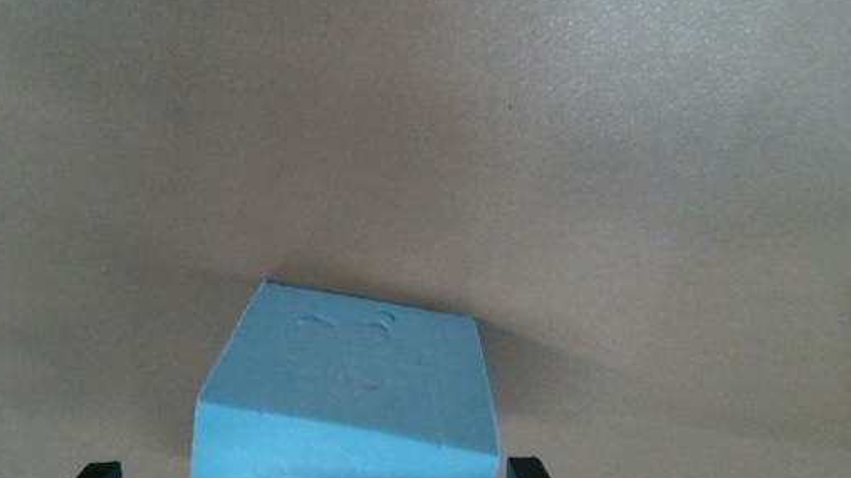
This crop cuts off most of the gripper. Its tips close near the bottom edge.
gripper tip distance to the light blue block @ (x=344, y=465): 4.0 centimeters.
